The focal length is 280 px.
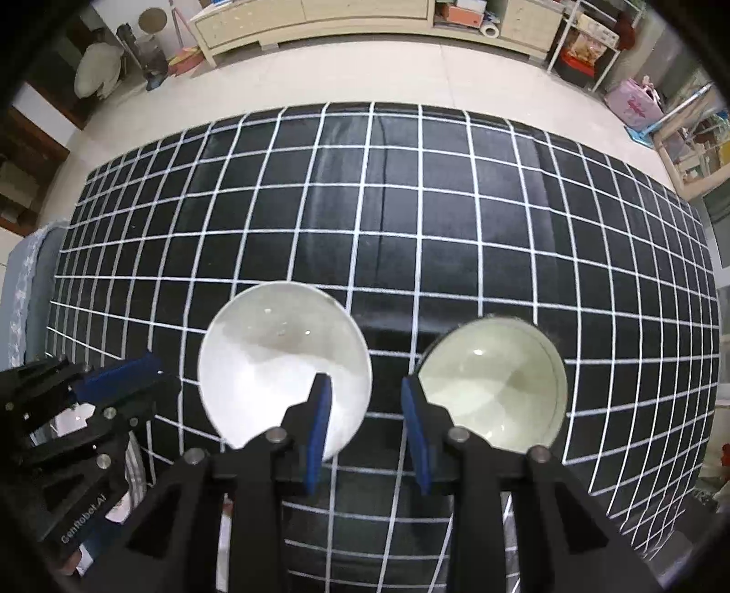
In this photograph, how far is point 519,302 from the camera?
0.708 ft

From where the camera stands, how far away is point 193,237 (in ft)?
0.812

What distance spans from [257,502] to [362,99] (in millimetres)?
370

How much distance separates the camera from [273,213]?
0.798ft

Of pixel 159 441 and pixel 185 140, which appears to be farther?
pixel 185 140

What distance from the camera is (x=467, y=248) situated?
226mm

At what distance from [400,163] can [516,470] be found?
0.847ft

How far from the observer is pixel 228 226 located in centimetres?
24.6

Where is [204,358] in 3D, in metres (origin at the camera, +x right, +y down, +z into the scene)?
(-0.115, 0.035, 0.172)

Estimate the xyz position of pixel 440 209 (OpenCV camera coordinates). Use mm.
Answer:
(66, -88, 232)

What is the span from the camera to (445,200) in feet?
0.765

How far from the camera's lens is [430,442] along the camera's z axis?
7.6 centimetres

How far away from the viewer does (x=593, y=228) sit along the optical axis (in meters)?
0.219

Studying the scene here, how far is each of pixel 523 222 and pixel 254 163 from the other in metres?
0.278

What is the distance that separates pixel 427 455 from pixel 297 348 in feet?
0.527

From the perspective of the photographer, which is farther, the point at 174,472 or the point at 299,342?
the point at 299,342

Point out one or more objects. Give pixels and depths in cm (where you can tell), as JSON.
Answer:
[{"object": "black checked tablecloth", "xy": [410, 219], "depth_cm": 23.3}, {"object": "long low cabinet", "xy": [319, 18]}, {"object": "large white bowl", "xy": [283, 360], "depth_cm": 21.5}]

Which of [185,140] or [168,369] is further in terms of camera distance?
[185,140]
